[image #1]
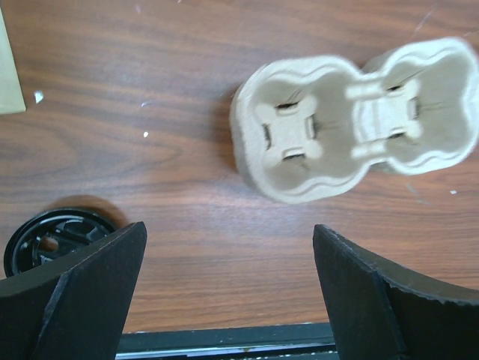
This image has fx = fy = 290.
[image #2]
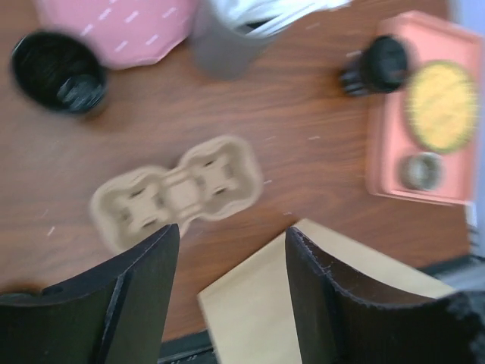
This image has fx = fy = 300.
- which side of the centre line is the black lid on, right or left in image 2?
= right
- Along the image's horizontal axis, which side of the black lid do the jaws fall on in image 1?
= right
